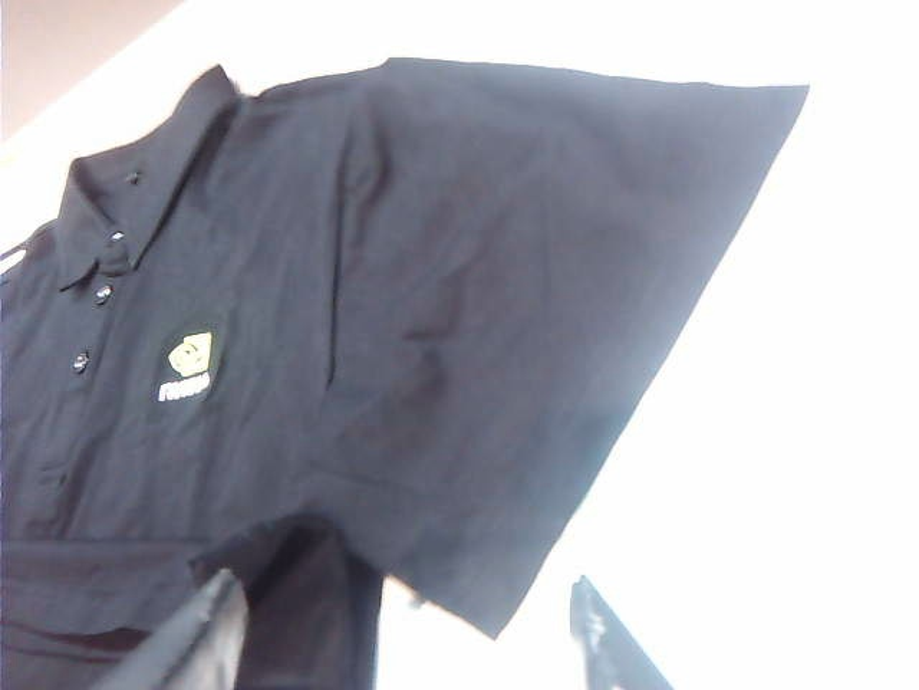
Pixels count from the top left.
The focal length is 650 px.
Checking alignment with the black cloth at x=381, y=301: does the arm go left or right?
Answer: I'd say left.
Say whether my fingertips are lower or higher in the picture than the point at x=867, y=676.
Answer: The fingertips are higher in the picture.
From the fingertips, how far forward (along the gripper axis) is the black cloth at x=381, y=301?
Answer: Roughly 0.174 meters.
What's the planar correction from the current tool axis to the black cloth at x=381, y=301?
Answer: The gripper should go 0.030 meters left and 0.043 meters down.
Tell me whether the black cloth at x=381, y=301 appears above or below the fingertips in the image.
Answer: In the image, the black cloth at x=381, y=301 is above the fingertips.
